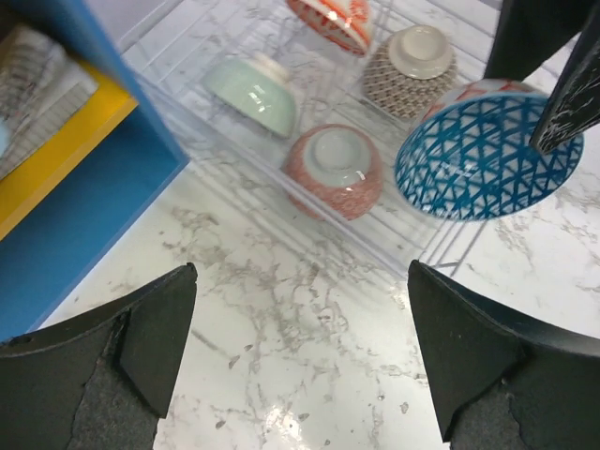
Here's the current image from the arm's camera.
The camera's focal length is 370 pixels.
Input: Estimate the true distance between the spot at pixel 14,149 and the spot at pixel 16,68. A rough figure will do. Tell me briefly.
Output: Best guess: 6 cm.
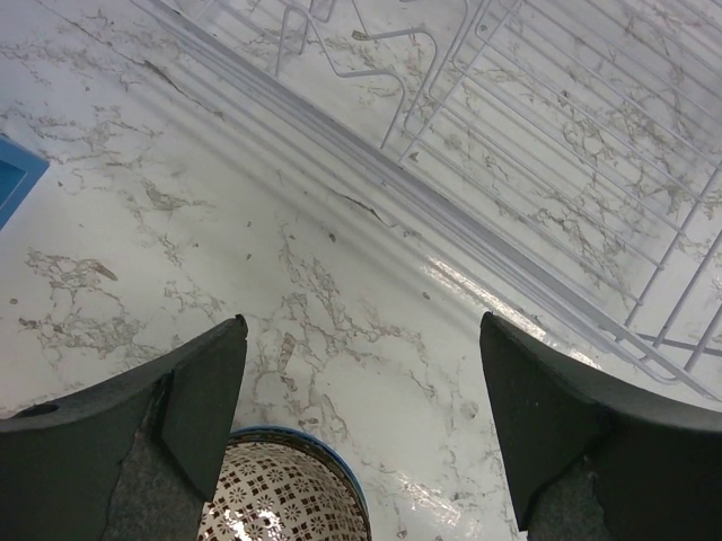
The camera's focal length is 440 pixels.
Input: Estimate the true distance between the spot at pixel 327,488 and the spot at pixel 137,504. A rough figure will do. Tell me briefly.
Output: Best guess: 18 cm.
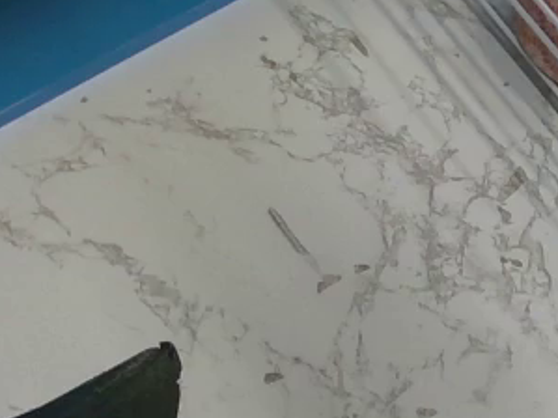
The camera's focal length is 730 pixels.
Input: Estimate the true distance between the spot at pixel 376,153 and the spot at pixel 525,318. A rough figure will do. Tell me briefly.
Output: Best guess: 13 cm.
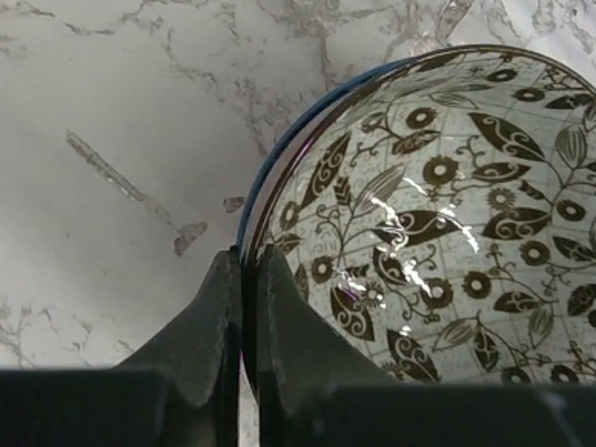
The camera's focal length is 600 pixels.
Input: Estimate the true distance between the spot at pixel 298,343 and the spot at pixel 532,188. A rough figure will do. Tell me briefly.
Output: Best guess: 12 cm.
